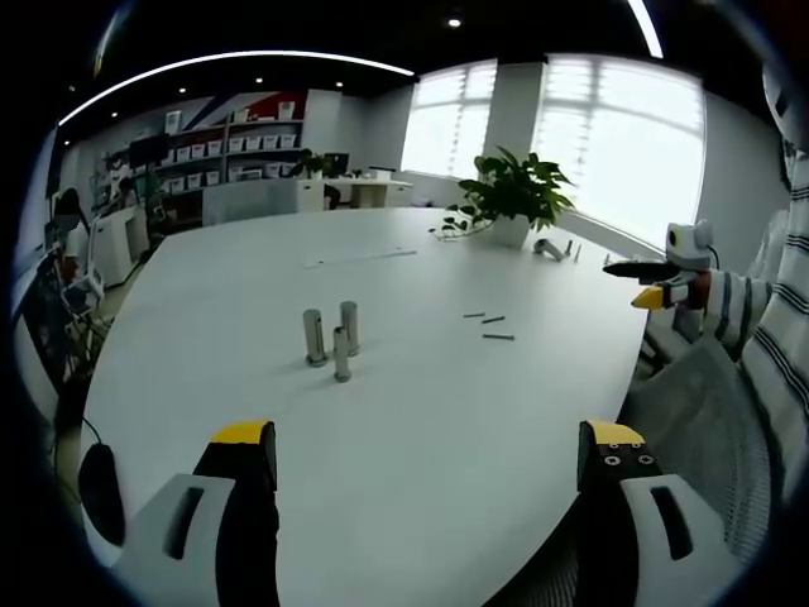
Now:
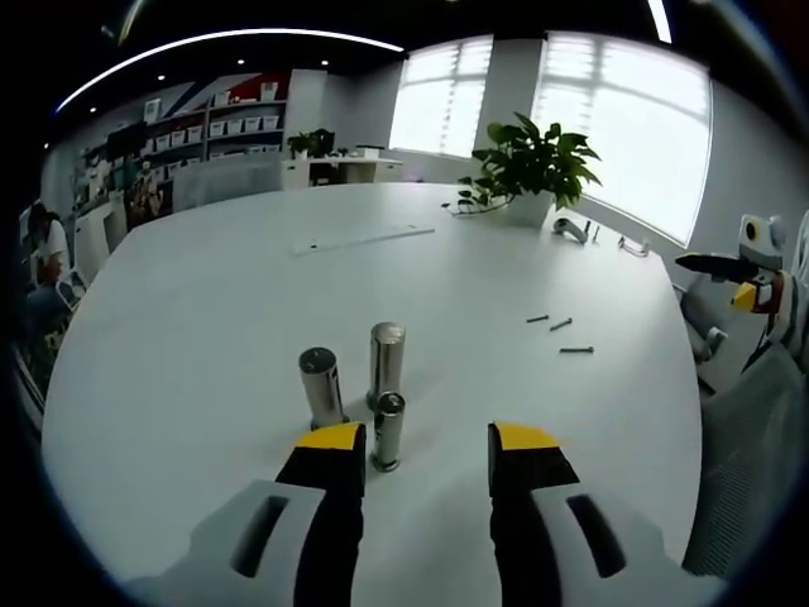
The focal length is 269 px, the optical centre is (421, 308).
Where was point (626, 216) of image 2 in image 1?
[623, 235]
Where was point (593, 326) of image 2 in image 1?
[526, 323]
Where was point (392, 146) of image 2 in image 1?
[403, 168]
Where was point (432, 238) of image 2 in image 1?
[414, 258]
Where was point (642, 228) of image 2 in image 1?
[639, 246]
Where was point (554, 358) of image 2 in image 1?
[478, 341]
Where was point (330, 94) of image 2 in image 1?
[345, 115]
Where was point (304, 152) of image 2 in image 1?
[319, 172]
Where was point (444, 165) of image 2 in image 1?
[451, 187]
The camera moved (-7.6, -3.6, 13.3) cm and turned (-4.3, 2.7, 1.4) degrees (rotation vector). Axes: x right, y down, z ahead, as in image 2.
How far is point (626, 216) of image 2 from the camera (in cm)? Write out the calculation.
Match in image 1: (623, 235)
Lens distortion: too large to triangulate
Estimated depth ≈ 168.8 cm
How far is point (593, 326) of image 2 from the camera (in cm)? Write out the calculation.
Match in image 1: (526, 323)
Lens distortion: too large to triangulate
Estimated depth ≈ 31.6 cm
